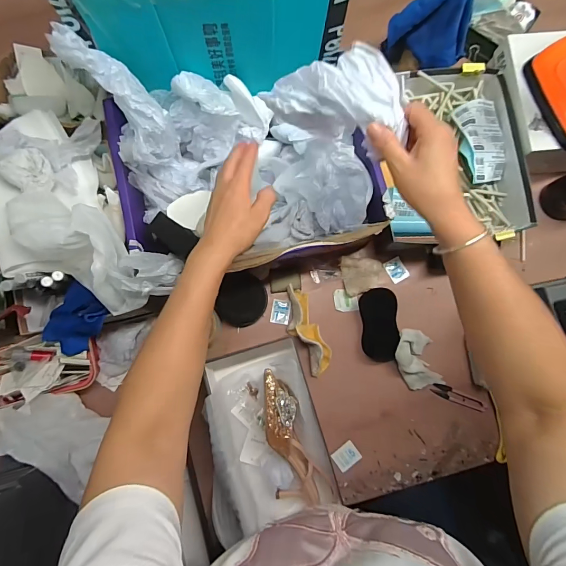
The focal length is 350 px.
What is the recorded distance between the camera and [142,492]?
275mm

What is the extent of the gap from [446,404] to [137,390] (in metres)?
0.546

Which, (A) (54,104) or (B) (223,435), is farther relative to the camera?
(A) (54,104)

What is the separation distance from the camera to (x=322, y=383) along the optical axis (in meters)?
0.679

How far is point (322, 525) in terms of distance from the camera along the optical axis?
32.5cm

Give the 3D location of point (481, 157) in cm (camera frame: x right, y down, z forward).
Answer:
(35.0, -22.1, 61.9)

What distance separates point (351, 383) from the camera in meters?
0.671

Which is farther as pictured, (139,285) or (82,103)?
(82,103)

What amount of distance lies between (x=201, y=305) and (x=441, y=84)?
24.01 inches

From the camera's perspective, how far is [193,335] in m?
0.383

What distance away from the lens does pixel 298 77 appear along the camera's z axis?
39.1 centimetres

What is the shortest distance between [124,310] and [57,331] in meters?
0.115

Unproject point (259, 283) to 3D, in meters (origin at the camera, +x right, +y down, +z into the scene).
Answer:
(-0.043, 0.001, 0.639)

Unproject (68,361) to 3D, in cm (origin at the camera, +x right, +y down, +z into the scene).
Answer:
(-34.3, 12.7, 56.4)

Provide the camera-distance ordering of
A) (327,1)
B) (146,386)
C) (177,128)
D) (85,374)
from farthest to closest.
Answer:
(85,374) → (177,128) → (327,1) → (146,386)

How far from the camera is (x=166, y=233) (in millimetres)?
536

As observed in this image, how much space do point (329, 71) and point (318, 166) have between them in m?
0.114

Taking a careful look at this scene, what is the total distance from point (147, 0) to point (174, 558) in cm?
56.2

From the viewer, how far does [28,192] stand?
0.532 m

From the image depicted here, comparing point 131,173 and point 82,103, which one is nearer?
point 131,173

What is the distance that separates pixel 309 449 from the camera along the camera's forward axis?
569 mm

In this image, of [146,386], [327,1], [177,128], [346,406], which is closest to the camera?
[146,386]

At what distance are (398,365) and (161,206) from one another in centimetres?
49.2
